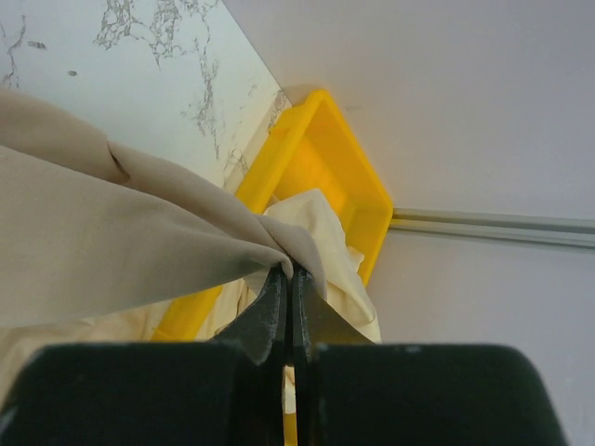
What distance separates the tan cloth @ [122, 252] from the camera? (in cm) 16.2 centimetres.
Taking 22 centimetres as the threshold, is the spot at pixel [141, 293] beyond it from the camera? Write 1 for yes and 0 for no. 0
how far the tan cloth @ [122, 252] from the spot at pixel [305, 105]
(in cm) 29.8 centimetres.
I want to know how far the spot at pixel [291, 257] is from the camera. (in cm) 13.8 centimetres.
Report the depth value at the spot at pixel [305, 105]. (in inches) 16.0 inches.
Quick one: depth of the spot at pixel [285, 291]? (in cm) 11.4 centimetres.
